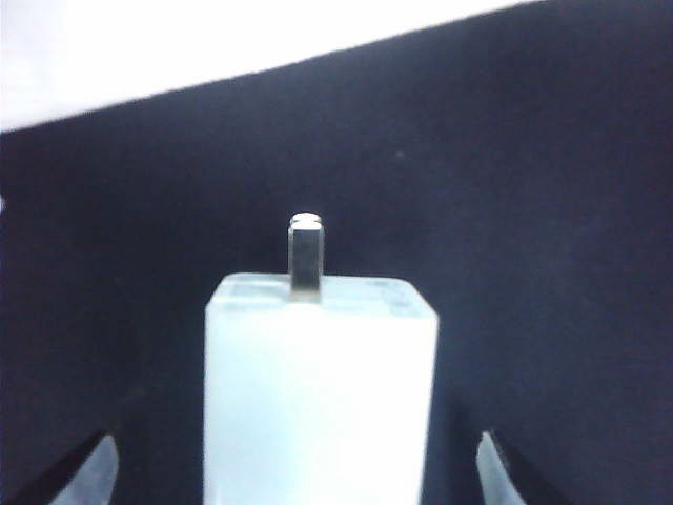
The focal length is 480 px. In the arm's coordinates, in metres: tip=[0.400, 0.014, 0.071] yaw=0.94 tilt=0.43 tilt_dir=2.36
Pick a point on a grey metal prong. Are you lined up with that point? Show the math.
Grey metal prong: at (309, 279)
Where the gripper would land: (297, 437)
Offset right in the picture ≈ 0.002 m
Offset up in the picture ≈ 0.030 m
Picture right, in the arm's axes = (cos(yaw), sin(yaw)) = (cos(0.94), sin(0.94)) = (0.590, 0.808)
Picture up, in the arm's axes = (-sin(yaw), cos(yaw)) = (-0.808, 0.590)
Move = offset right × picture right + offset up × picture up = 0.002 × (0.590, 0.808) + 0.030 × (-0.808, 0.590) = (-0.023, 0.019) m
New position = tip + move = (0.400, 0.014) + (-0.023, 0.019) = (0.377, 0.033) m
Distance to move = √((-0.023)² + 0.019²) = 0.030 m
Lined up (within 0.02 m)? 0.030 ≥ 0.02, so no
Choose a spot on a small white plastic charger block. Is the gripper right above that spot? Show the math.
Small white plastic charger block: at (319, 388)
Where the gripper would land: (297, 437)
Offset right in the picture ≈ 0.004 m
Offset up in the picture ≈ 0.012 m
Picture right, in the arm's axes = (cos(yaw), sin(yaw)) = (cos(0.94), sin(0.94)) = (0.590, 0.808)
Picture up, in the arm's axes = (-sin(yaw), cos(yaw)) = (-0.808, 0.590)
Move = offset right × picture right + offset up × picture up = 0.004 × (0.590, 0.808) + 0.012 × (-0.808, 0.590) = (-0.007, 0.010) m
New position = tip + move = (0.400, 0.014) + (-0.007, 0.010) = (0.393, 0.024) m
Distance to move = √((-0.007)² + 0.010²) = 0.012 m
Lined up (within 0.02 m)? 0.012 < 0.02, so yes
